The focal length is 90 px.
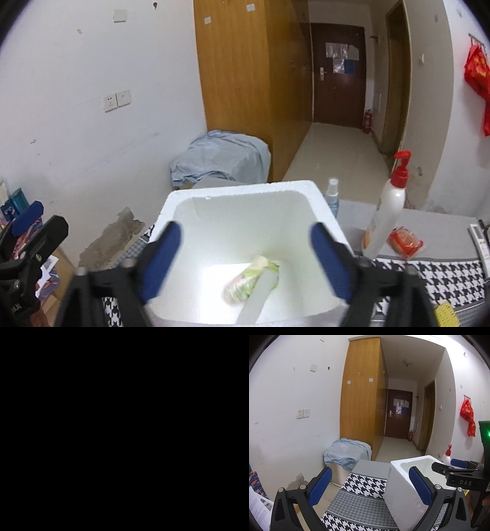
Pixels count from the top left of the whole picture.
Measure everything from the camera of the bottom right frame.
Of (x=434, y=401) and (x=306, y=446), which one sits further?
(x=434, y=401)

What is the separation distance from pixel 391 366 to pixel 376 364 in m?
1.67

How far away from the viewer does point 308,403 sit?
772mm

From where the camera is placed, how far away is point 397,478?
20.8cm

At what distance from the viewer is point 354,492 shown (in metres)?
0.32

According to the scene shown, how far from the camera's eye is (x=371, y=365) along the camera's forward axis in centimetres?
111.1

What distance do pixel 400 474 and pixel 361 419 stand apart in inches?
50.71

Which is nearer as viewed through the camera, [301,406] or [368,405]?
[301,406]

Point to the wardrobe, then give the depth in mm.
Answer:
(362, 398), 1308 mm

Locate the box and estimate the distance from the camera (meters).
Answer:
(404, 484), 0.180 meters

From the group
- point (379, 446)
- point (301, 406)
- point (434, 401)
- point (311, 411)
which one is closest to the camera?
point (301, 406)

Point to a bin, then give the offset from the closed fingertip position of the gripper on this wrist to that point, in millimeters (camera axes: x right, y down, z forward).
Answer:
(338,474), offset (-435, 435, 1009)

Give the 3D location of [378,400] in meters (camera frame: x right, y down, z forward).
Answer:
(0.149, -0.684, 1.509)

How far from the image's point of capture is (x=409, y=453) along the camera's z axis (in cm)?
244.1

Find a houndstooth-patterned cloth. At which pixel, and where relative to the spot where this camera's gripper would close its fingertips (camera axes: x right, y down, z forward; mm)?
(363, 499), offset (-23, 182, 158)

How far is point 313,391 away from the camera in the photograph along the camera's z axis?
0.79 m

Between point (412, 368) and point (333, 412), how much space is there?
8.709 feet

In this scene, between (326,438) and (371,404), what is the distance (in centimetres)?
80.8

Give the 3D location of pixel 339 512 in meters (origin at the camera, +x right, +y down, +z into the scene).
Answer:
(-0.098, 0.234, 0.218)

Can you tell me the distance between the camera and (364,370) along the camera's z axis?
1157 mm

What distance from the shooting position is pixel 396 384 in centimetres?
326.5
